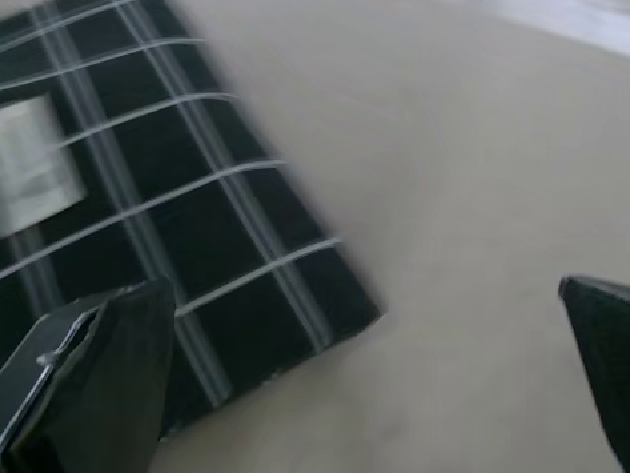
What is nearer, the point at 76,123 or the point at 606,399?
the point at 606,399

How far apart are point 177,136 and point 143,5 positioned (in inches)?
3.38

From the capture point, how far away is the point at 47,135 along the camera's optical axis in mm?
192

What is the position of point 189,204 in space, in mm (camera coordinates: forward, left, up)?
(174, 42, 10)

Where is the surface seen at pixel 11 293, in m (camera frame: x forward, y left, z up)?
(0.159, 0.094, -0.018)

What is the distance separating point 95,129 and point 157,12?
0.074 meters

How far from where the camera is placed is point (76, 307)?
7.6 cm

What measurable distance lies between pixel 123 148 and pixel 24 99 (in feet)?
0.171

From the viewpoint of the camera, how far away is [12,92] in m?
0.204

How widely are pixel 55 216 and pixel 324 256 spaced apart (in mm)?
91

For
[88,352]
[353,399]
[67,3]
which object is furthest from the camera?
[67,3]

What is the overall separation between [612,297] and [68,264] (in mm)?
149

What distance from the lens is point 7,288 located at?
0.160m

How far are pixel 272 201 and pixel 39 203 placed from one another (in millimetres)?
80

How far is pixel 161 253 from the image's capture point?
0.165m

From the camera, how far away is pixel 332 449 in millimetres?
149

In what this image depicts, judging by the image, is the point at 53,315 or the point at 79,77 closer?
the point at 53,315

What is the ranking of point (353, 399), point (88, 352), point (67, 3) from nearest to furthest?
point (88, 352), point (353, 399), point (67, 3)

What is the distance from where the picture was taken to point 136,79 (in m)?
0.206

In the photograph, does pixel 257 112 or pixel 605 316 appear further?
pixel 257 112

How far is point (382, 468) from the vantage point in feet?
0.484

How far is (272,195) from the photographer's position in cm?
18.0

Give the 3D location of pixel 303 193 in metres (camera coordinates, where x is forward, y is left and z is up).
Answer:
(0.186, 0.004, 0.015)
